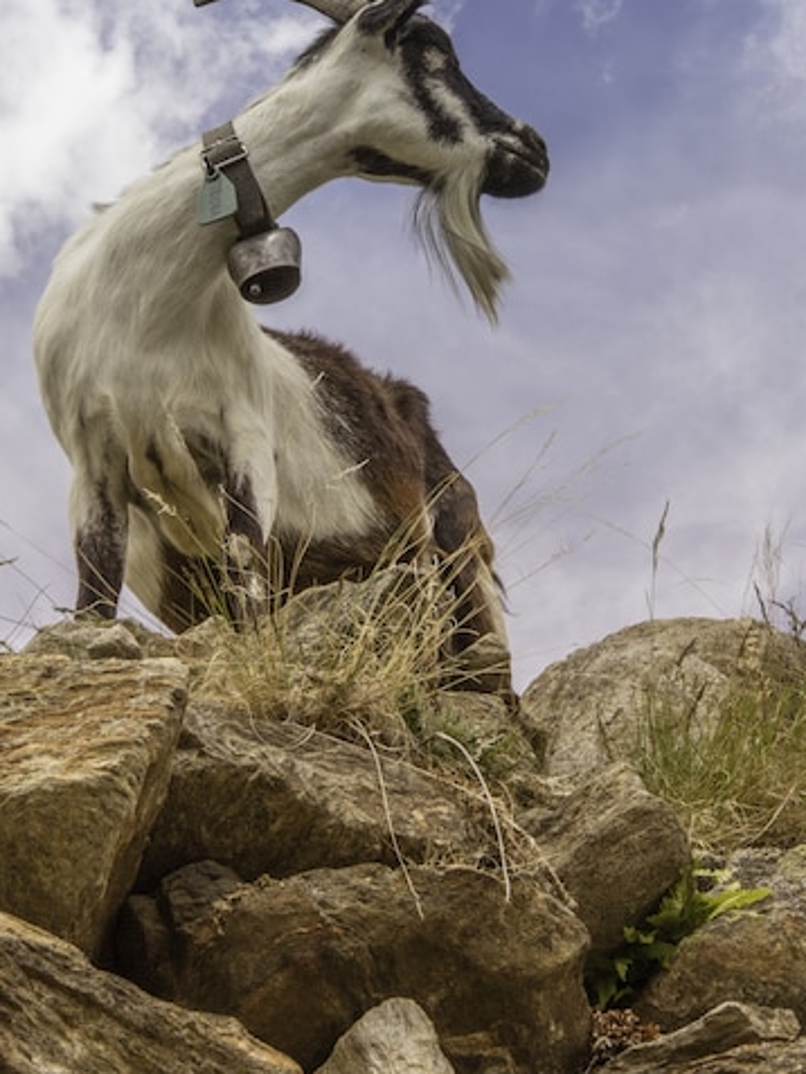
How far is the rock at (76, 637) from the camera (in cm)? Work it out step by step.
Opposite edges: (26, 646), (143, 652)
Actual size ≈ 31.9 cm
Apparent size = √((143 - 26)² + (652 - 646)²) = 117 px
Focal length ≈ 1960 px
Depth = focal length · actual size / apparent size = 1960 · 31.9 / 117 = 534.4 cm
